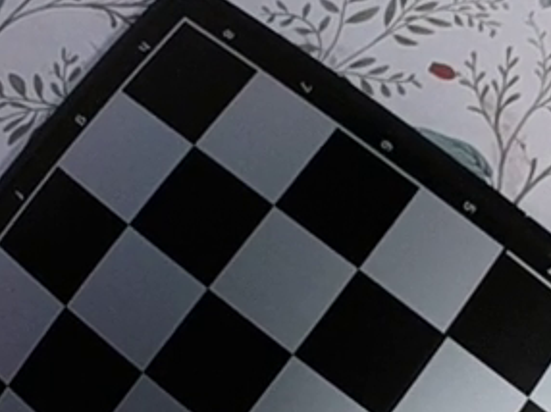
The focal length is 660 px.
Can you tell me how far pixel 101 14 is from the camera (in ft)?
0.766

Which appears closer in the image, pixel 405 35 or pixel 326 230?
pixel 326 230

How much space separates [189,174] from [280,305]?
0.159ft

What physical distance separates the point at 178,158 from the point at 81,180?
0.031 meters

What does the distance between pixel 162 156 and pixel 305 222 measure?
0.049 metres

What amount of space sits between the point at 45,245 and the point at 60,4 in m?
0.098

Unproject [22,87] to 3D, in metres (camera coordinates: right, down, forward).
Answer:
(-0.093, -0.044, 0.228)

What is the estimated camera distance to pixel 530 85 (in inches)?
8.66

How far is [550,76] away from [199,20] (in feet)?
0.410

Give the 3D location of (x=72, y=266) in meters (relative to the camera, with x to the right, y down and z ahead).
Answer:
(-0.062, 0.018, 0.194)

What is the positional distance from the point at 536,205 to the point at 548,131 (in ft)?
0.090

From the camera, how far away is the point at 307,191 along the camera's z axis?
0.197 metres

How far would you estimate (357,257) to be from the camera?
192 millimetres

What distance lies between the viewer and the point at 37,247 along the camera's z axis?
0.196 metres

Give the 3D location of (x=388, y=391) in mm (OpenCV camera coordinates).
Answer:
(32, 53, 182)

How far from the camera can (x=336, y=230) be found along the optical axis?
194 millimetres

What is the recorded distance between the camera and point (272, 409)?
0.597ft

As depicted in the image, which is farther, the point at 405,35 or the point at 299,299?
the point at 405,35

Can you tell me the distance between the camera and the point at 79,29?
0.232 m

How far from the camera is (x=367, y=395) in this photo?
18.2 cm
